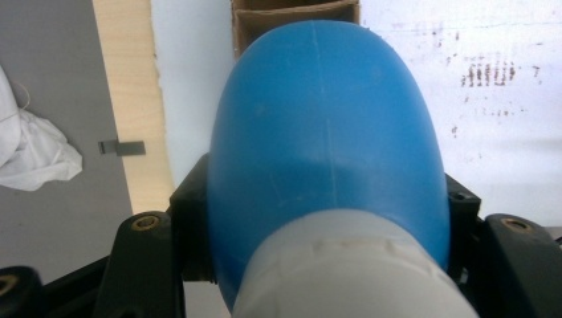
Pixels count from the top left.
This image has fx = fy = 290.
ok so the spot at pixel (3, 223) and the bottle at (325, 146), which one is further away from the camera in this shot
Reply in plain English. The spot at pixel (3, 223).
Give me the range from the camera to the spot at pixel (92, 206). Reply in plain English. 45.7 inches, roughly.
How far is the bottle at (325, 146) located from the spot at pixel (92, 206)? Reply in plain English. roughly 53.4 inches
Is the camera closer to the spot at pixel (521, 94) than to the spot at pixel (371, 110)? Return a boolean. false
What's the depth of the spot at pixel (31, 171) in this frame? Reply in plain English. 42.8 inches.
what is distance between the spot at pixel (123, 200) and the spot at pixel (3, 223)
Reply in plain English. Roughly 20.4 inches.
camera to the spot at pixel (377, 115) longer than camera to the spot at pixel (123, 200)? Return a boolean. false
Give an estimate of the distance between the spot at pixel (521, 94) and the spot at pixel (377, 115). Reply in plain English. Approximately 18.1 inches.
